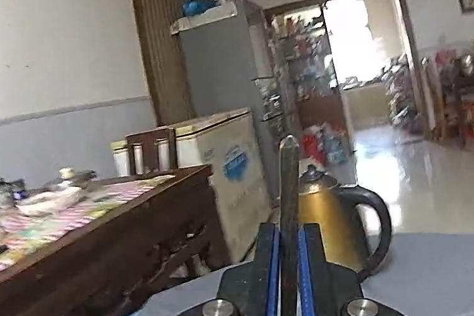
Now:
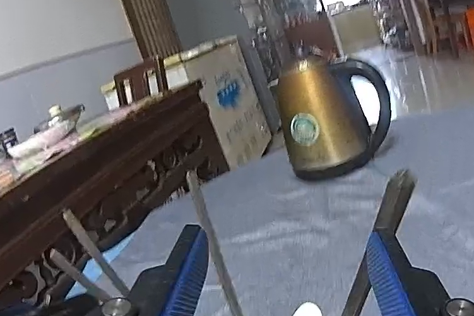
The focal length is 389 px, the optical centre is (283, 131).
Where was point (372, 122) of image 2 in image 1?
[372, 245]
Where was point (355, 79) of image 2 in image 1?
[359, 207]
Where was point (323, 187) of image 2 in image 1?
hidden
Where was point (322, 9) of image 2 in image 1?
[336, 85]
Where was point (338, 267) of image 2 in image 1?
out of view
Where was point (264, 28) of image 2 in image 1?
[277, 97]
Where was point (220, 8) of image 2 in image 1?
[237, 77]
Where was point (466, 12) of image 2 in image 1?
out of view
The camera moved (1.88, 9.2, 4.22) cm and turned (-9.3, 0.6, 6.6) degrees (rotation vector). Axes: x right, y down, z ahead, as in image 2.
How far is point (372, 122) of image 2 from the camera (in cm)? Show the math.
Match in image 1: (372, 245)
Lens distortion: too large to triangulate
Estimated depth: about 68.4 cm
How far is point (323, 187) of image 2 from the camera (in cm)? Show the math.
Match in image 1: hidden, so can't triangulate
Estimated depth: about 63.0 cm
